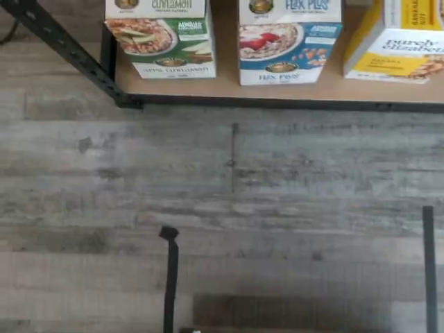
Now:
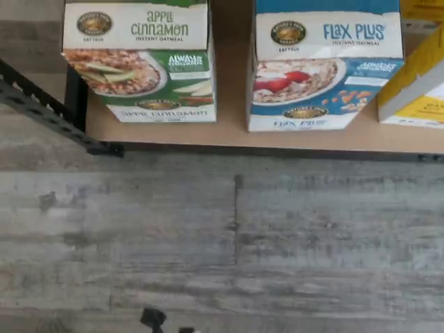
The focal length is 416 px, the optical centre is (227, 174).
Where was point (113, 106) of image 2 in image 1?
[137, 63]
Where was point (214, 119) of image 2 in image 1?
[214, 75]
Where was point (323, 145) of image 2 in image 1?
[300, 96]
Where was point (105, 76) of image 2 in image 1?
[133, 39]
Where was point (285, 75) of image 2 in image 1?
[261, 36]
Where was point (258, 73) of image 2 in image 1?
[241, 35]
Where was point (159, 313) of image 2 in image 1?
[174, 229]
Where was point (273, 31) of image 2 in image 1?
[251, 4]
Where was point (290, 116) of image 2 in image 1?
[270, 71]
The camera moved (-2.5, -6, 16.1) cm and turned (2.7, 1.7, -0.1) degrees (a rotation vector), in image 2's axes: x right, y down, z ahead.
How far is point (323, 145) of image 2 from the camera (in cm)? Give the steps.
In image 1: (300, 96)
Lens distortion: small
With the camera's turn undone = (300, 96) rotated by (-2.7, -1.7, 0.1) degrees = (287, 117)
Parallax in x = 287 - 323 = -36 px
Pixels from centre = 287 - 227 = 60 px
Depth = (focal length * move right - pixels from centre * move ahead) / parallax = (416 * (-2.5) - 60 * 16.1) / (-36) = (-1040 - 966) / (-36) = -2006 / (-36) = 55.7 cm
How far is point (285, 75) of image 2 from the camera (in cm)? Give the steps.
In image 1: (261, 36)
Lens distortion: small
With the camera's turn undone = (261, 36) rotated by (-2.7, -1.7, 0.1) degrees = (248, 58)
Parallax in x = 248 - 285 = -37 px
Pixels from centre = 248 - 227 = 21 px
Depth = (focal length * move right - pixels from centre * move ahead) / parallax = (416 * (-2.5) - 21 * 16.1) / (-37) = (-1040 - 338.1) / (-37) = -1378.1 / (-37) = 37.2 cm
